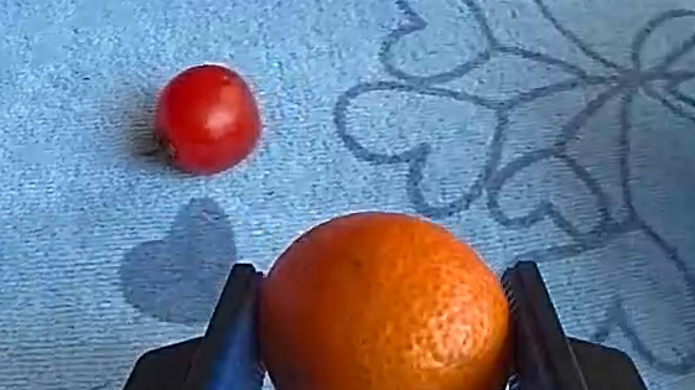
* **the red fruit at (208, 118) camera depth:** 0.196 meters.
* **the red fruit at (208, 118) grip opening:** 0.028 meters.
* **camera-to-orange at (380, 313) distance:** 0.099 meters.
